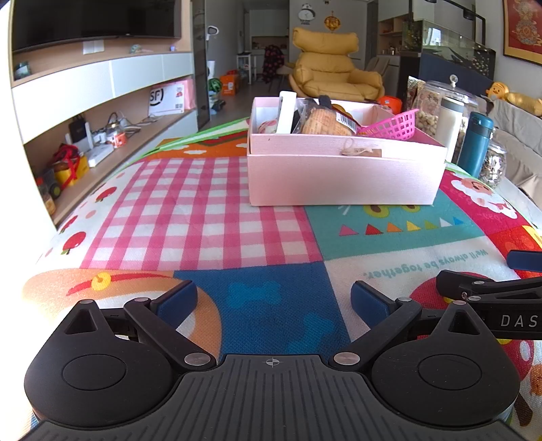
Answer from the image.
The pink box located at (342, 176) lies at roughly 0.22 meters from the camera.
Between pixel (331, 334) and pixel (292, 264), the one lying at greater depth is pixel (292, 264).
The camera sees pixel (419, 71) at a depth of 1.63 meters.
The distance separating pixel (292, 264) and the pink box located at (342, 176) is roughly 0.09 meters.
